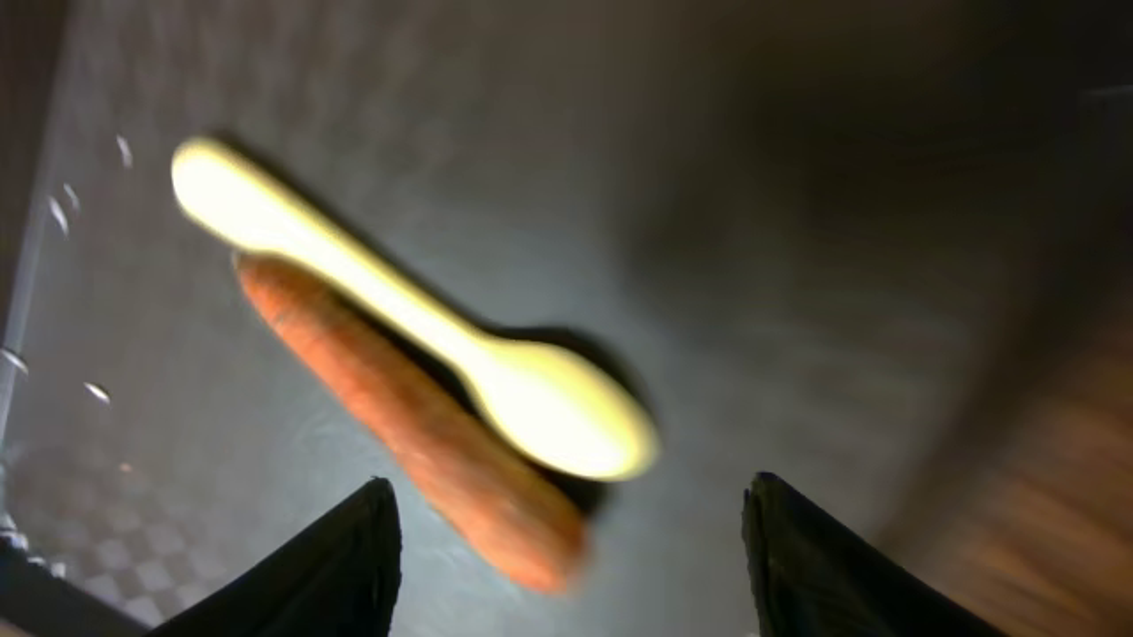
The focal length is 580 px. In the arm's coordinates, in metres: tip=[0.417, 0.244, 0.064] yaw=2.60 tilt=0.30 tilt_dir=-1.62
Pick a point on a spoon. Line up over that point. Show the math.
Spoon: at (556, 406)
Where the gripper would land: (598, 399)
Error right in the image: about -0.011 m
Error up in the image: about -0.002 m
Image right, in the arm's axes = (cos(yaw), sin(yaw)) = (cos(2.60), sin(2.60)) = (-0.857, 0.516)
Image up, in the arm's axes = (-sin(yaw), cos(yaw)) = (-0.516, -0.857)
Move = error right * image right + error up * image up = -0.011 * (-0.857, 0.516) + (-0.002) * (-0.516, -0.857) = (0.010, -0.004) m
Goal = tip + move = (0.417, 0.244) + (0.010, -0.004) = (0.427, 0.240) m
Distance to move = sqrt(0.010^2 + (-0.004)^2) = 0.011 m
Lined up before the move (within 0.02 m)? 0.011 < 0.02, so yes
